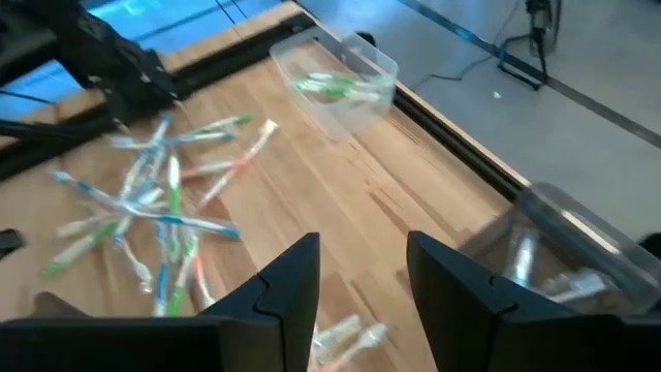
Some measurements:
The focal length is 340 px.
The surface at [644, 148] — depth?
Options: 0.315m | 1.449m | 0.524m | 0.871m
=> 1.449m
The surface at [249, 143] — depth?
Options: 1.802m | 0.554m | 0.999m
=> 0.554m
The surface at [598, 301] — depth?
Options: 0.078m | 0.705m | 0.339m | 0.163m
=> 0.339m
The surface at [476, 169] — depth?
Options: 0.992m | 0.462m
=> 0.462m
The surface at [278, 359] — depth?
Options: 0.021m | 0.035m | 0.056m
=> 0.056m
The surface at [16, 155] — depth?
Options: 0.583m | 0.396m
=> 0.583m
